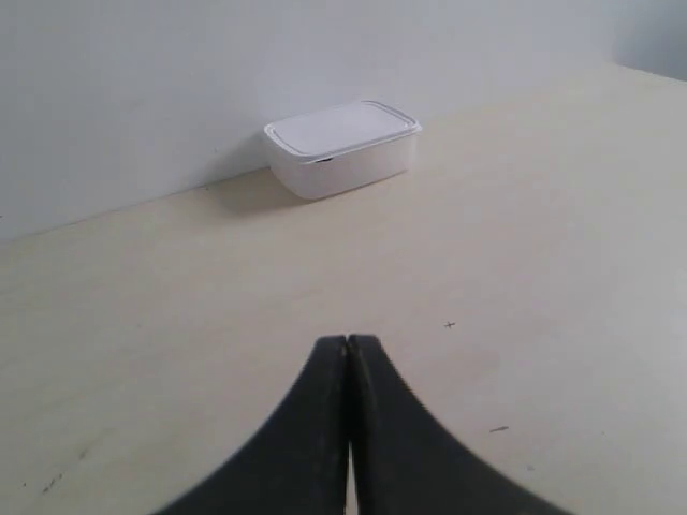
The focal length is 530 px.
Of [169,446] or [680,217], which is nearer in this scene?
[169,446]

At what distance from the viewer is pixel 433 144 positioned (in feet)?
2.516

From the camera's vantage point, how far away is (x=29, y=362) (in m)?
0.444

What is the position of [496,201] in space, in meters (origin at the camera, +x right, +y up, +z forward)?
(0.182, 0.038, 0.623)

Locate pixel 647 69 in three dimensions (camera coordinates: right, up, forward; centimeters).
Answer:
(62.3, 33.5, 108.6)

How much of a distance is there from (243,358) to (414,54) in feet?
1.704

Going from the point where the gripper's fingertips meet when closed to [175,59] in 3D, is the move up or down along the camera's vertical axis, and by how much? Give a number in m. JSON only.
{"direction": "up", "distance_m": 0.225}

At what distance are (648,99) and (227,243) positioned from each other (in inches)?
28.62

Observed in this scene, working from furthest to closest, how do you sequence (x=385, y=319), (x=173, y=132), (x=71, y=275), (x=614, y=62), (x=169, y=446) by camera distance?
1. (x=614, y=62)
2. (x=173, y=132)
3. (x=71, y=275)
4. (x=385, y=319)
5. (x=169, y=446)

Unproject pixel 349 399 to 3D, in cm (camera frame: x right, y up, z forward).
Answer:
(0.1, -3.1, 9.8)

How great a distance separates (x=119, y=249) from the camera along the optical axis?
0.578 m

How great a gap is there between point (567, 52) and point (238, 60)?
60.9 cm

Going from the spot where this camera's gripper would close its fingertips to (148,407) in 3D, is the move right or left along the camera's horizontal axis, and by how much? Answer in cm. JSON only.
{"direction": "left", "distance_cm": 14.6}

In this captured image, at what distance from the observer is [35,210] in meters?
0.599

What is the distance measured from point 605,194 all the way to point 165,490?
54.8 centimetres

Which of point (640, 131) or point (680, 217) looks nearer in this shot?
point (680, 217)

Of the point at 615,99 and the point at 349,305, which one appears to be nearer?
the point at 349,305

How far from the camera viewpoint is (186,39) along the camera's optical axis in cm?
58.3

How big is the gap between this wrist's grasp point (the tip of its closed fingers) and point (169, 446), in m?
0.301

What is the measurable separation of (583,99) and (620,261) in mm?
463

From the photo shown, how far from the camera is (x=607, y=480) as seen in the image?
33.4 centimetres

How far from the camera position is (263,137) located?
2.225ft

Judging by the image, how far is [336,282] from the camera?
0.511 m

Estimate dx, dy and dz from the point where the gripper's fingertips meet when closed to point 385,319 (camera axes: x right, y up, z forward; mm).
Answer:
(37, -43, 345)

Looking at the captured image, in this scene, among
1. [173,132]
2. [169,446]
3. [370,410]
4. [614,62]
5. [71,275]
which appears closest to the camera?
[370,410]

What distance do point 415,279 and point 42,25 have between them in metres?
0.431

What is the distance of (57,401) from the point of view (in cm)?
40.8
